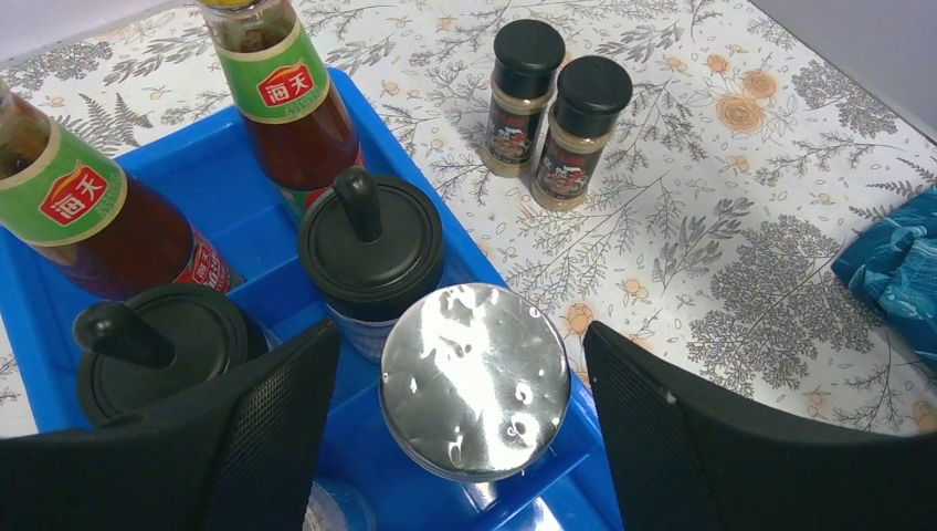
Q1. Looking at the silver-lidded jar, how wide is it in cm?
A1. Just about 5.4 centimetres.

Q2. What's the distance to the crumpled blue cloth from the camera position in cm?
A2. Roughly 31.2 centimetres from the viewpoint.

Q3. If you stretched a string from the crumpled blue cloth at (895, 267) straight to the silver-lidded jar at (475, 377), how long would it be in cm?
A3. approx 33.4 centimetres

